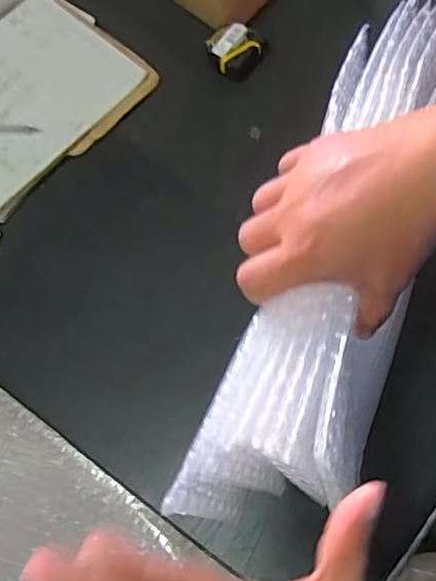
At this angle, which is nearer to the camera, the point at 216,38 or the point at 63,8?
the point at 216,38

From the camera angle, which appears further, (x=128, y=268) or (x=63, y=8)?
(x=63, y=8)

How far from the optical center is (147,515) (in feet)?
1.863

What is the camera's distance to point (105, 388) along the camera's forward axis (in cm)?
65.1

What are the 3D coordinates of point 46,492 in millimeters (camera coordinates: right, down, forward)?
(-163, 200, 577)

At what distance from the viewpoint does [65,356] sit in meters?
0.672

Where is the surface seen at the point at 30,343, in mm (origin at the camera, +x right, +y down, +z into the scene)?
(-202, 64, 675)

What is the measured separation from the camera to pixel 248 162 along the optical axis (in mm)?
712

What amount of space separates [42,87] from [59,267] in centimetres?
22.3

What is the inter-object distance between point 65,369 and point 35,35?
0.423 m

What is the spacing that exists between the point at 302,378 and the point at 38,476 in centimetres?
39.9

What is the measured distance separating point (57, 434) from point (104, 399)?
0.192 ft

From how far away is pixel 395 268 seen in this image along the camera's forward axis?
0.273 meters

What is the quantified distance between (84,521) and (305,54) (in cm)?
59.0

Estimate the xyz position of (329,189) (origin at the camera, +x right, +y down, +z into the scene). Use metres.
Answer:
(0.054, -0.047, 0.270)

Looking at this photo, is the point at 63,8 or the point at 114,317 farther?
the point at 63,8

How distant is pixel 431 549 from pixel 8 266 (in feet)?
2.364

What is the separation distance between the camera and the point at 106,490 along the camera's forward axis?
1.915 feet

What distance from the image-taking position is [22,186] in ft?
2.349

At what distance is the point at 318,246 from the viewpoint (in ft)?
0.889

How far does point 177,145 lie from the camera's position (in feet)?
2.378
